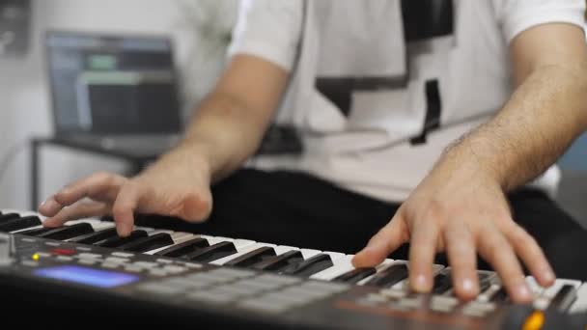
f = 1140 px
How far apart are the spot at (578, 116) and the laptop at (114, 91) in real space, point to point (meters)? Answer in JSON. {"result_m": 1.76}
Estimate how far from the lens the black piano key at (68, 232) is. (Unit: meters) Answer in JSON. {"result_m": 1.17}
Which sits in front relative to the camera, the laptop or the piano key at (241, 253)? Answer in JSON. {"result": "piano key"}
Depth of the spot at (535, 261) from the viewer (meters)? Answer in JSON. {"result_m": 1.02}
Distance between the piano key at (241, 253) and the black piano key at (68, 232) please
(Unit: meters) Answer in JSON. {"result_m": 0.19}
